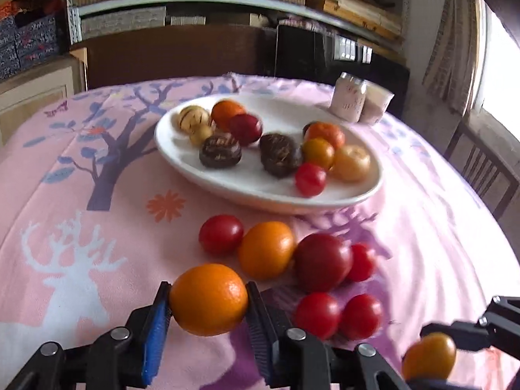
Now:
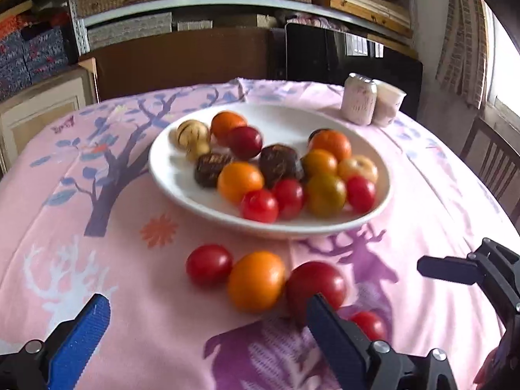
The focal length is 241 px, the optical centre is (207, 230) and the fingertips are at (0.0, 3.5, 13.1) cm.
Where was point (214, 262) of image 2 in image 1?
[228, 231]
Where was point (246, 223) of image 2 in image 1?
[257, 196]
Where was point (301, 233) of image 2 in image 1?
[306, 206]
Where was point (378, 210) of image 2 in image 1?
[374, 191]
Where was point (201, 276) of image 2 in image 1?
[215, 244]
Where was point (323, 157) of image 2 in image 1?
[321, 145]
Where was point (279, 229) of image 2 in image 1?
[287, 201]
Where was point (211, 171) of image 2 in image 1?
[217, 152]
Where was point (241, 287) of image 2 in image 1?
[252, 255]
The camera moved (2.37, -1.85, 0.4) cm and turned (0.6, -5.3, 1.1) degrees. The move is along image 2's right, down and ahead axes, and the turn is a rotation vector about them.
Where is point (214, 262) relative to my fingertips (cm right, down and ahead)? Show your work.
In image 1: (228, 231)
Lens distortion: small
Without the rotation = (228, 231) rotated by (-0.6, 5.3, -1.1) degrees = (251, 233)
Shift in x = 251 − 214 = 37 px
Pixels from centre = 251 − 207 = 44 px
Depth = (focal length × move right − pixels from centre × move ahead) / shift = (241 × 2.37 − 44 × 0.4) / 37 = (571.17 − 17.6) / 37 = 553.57 / 37 = 15.0 cm
Right of the camera = (x − centre x) × depth / focal length = (214 − 207) × 15.0 / 241 = 0.4 cm
Down from the camera = (y − centre y) × depth / focal length = (262 − 230) × 15.0 / 241 = 2.0 cm
From the fingertips = (right, down, depth) − fingertips = (0.4, 2.0, 15.0) − (0.0, 3.5, 13.1) = (0.4, -1.5, 1.9) cm
Would closing now pinch that exact spot? no
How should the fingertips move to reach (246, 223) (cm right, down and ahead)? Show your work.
In image 1: (257, 196)
Lens distortion: small
Without the rotation = (257, 196) rotated by (-0.6, 5.3, -1.1) degrees = (280, 197)
Shift in x = 280 − 246 = 34 px
Pixels from centre = 280 − 207 = 73 px
Depth = (focal length × move right − pixels from centre × move ahead) / shift = (241 × 2.37 − 73 × 0.4) / 34 = (571.17 − 29.2) / 34 = 541.97 / 34 = 15.9 cm
Right of the camera = (x − centre x) × depth / focal length = (246 − 207) × 15.9 / 241 = 2.6 cm
Down from the camera = (y − centre y) × depth / focal length = (223 − 230) × 15.9 / 241 = -0.5 cm
From the fingertips = (right, down, depth) − fingertips = (2.6, -0.5, 15.9) − (0.0, 3.5, 13.1) = (2.6, -4.0, 2.8) cm
Would closing now pinch that exact spot? no
